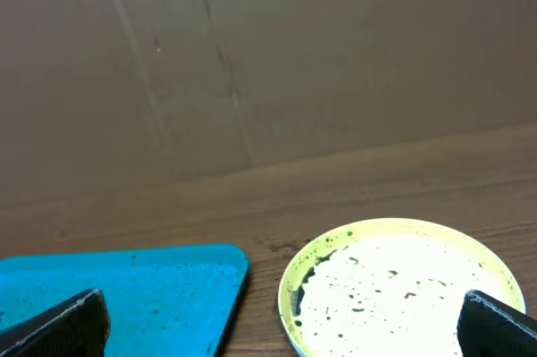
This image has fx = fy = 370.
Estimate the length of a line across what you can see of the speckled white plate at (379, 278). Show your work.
Real span ≈ 18.7 cm
Opposite edges: (278, 297), (522, 299)
Span in pixels = √((522 − 278)² + (299 − 297)²) = 244 px
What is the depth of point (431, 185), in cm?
46.4
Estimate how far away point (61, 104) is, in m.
0.637
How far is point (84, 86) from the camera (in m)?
0.617
